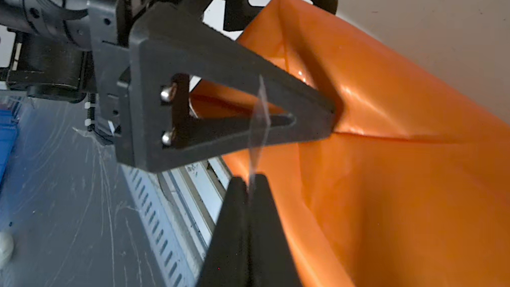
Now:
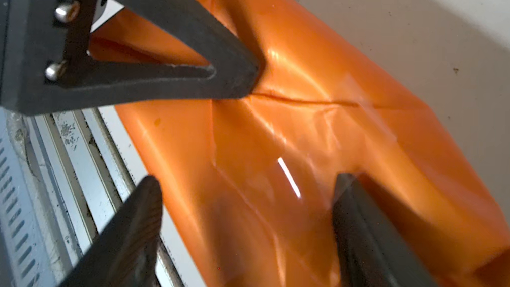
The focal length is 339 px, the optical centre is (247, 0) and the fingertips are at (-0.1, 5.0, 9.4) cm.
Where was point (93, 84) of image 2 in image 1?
[198, 142]
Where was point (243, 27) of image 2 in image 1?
[316, 71]
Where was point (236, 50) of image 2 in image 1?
[310, 98]
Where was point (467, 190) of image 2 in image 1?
out of view
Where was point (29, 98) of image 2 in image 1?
[154, 159]
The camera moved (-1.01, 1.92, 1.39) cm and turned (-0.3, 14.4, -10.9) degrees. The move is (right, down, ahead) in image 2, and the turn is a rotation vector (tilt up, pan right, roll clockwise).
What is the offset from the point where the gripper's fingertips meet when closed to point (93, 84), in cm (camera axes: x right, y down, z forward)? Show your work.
In image 1: (198, 142)
Lens distortion: small, but non-square pixels can throw off triangulation
Estimated depth: about 11.2 cm
Right of the camera: about -5.1 cm
Down from the camera: about 2.6 cm
From the fingertips = (right, down, depth) - fingertips = (-5.1, 2.6, 11.2) - (-0.1, 5.0, 9.4) = (-5.0, -2.4, 1.8) cm
Between the fingers? no
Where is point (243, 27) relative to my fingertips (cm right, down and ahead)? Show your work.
In image 1: (316, 71)
Lens distortion: small
Without the rotation = (316, 71) rotated by (0.3, -14.4, 10.9) degrees = (216, 72)
Shift in y = 72 - 27 = 45 px
Pixels from centre = 72 - 0 = 72 px
Depth = (focal length * move down - pixels from centre * move ahead) / shift = (339 * 1.92 - 72 * 1.39) / 45 = (650.88 - 100.08) / 45 = 550.8 / 45 = 12.2 cm
Right of the camera = (x - centre x) * depth / focal length = (243 - 247) * 12.2 / 339 = -0.1 cm
Down from the camera = (y - centre y) * depth / focal length = (27 - 0) * 12.2 / 339 = 1.0 cm
From the fingertips = (right, down, depth) - fingertips = (-0.1, 1.0, 12.2) - (-0.1, 5.0, 9.4) = (0.0, -4.0, 2.8) cm
Between the fingers? no
